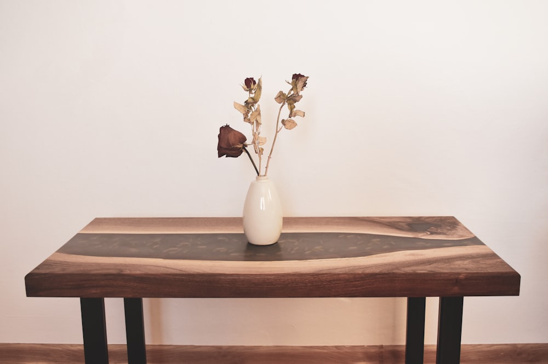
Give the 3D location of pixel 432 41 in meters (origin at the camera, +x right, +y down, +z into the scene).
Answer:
(0.51, -0.45, 1.52)

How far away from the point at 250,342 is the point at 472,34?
1.28 metres

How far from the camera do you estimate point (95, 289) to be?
43.6 inches

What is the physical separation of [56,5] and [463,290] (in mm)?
1472

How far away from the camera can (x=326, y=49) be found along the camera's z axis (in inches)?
60.2

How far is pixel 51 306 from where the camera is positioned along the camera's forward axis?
1700 mm

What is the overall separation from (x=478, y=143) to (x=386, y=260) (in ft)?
2.19

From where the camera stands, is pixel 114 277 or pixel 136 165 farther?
pixel 136 165

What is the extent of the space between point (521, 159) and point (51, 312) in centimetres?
172

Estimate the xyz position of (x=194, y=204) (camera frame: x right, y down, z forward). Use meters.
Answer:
(-0.27, 0.08, 1.63)

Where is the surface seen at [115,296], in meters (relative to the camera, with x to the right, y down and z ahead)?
(-0.37, 0.27, 1.12)

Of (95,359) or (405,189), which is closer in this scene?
(95,359)

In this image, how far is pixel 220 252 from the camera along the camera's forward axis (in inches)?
48.4

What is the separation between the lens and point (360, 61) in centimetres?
154

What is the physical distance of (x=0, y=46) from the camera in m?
1.56

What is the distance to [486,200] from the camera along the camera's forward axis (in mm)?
1613

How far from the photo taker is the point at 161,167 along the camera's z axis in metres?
1.61

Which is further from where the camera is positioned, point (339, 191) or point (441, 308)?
point (339, 191)

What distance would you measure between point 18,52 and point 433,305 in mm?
1649

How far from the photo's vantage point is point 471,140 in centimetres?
158

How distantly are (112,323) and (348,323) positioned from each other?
33.3 inches
